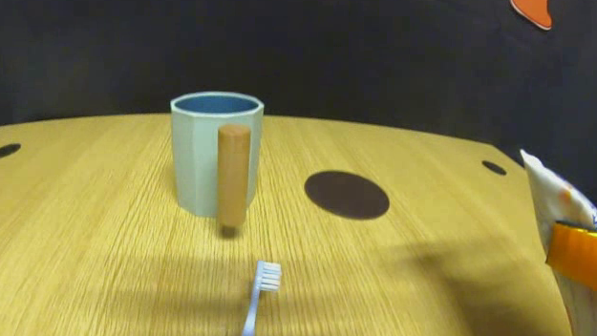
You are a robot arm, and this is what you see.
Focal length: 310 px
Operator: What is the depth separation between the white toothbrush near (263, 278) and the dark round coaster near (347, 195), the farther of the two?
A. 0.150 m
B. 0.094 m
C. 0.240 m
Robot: A
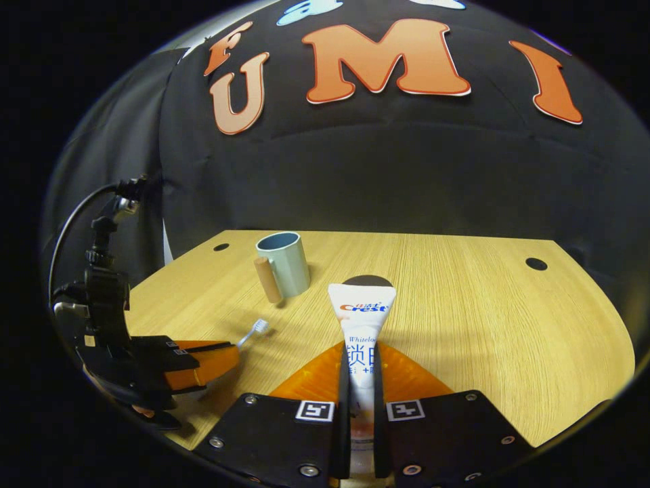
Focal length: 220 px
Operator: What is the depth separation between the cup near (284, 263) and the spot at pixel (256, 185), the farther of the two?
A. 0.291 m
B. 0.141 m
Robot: A
